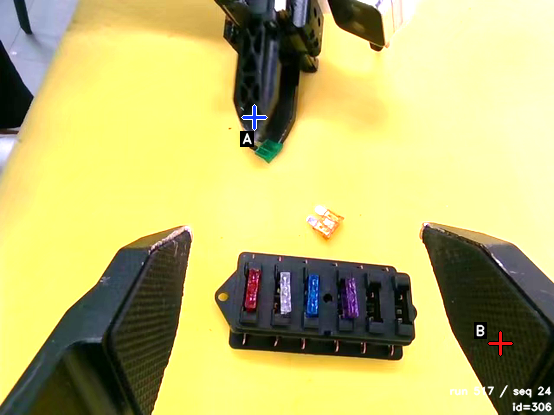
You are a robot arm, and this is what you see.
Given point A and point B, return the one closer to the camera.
Point B
